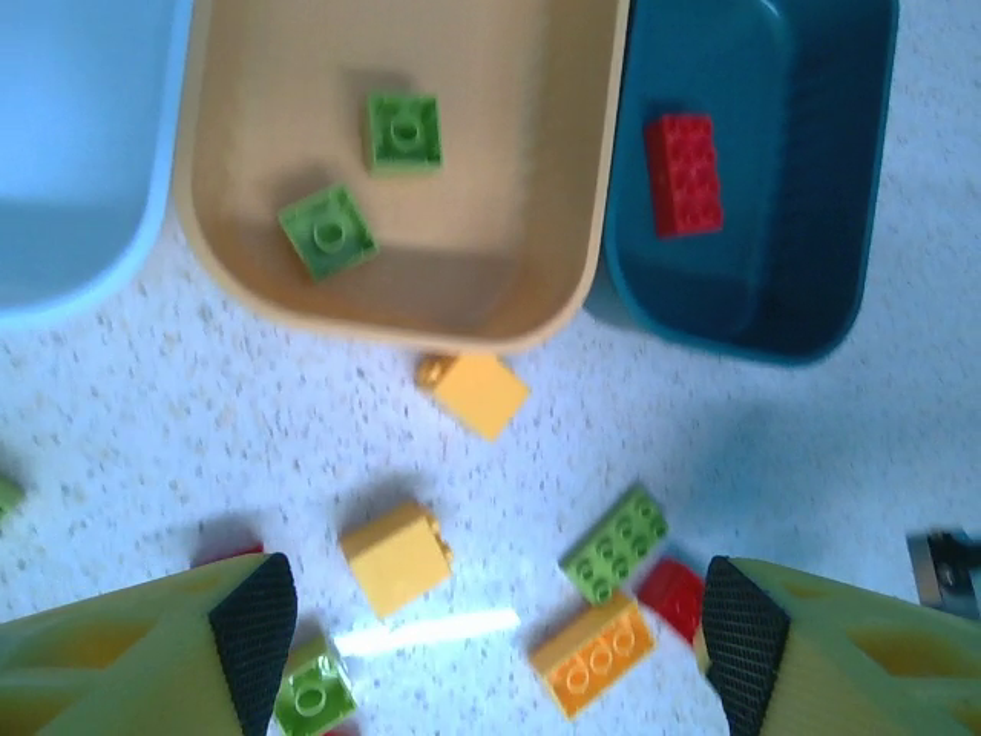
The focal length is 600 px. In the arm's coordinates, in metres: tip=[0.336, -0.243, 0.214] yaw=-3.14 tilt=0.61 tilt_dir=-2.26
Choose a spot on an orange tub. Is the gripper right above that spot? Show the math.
Orange tub: at (506, 184)
Spot straight below the gripper: (324, 436)
Gap right in the image ≈ 0.090 m
Gap up in the image ≈ 0.126 m
Image right, in the arm's axes = (cos(yaw), sin(yaw)) = (cos(-3.14), sin(-3.14)) = (-1.000, -0.002)
Image up, in the arm's axes = (-sin(yaw), cos(yaw)) = (0.002, -1.000)
Move = gap right × image right + gap up × image up = 0.090 × (-1.000, -0.002) + 0.126 × (0.002, -1.000) = (-0.090, -0.126) m
Target = tip + move = (0.336, -0.243) + (-0.090, -0.126) = (0.246, -0.369) m
Distance to move = √((-0.090)² + (-0.126)²) = 0.155 m
Lined up (within 0.02 m)? 0.155 ≥ 0.02, so no
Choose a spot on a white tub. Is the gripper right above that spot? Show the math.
White tub: at (77, 170)
Spot straight below the gripper: (324, 436)
Gap right in the image ≈ -0.098 m
Gap up in the image ≈ 0.111 m
Image right, in the arm's axes = (cos(yaw), sin(yaw)) = (cos(-3.14), sin(-3.14)) = (-1.000, -0.002)
Image up, in the arm's axes = (-sin(yaw), cos(yaw)) = (0.002, -1.000)
Move = gap right × image right + gap up × image up = -0.098 × (-1.000, -0.002) + 0.111 × (0.002, -1.000) = (0.098, -0.111) m
Target = tip + move = (0.336, -0.243) + (0.098, -0.111) = (0.434, -0.354) m
Distance to move = √(0.098² + (-0.111)²) = 0.148 m
Lined up (within 0.02 m)? 0.148 ≥ 0.02, so no
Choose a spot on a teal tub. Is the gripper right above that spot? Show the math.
Teal tub: at (797, 184)
Spot straight below the gripper: (324, 436)
Gap right in the image ≈ 0.273 m
Gap up in the image ≈ 0.142 m
Image right, in the arm's axes = (cos(yaw), sin(yaw)) = (cos(-3.14), sin(-3.14)) = (-1.000, -0.002)
Image up, in the arm's axes = (-sin(yaw), cos(yaw)) = (0.002, -1.000)
Move = gap right × image right + gap up × image up = 0.273 × (-1.000, -0.002) + 0.142 × (0.002, -1.000) = (-0.273, -0.143) m
Target = tip + move = (0.336, -0.243) + (-0.273, -0.143) = (0.063, -0.386) m
Distance to move = √((-0.273)² + (-0.143)²) = 0.308 m
Lined up (within 0.02 m)? 0.308 ≥ 0.02, so no
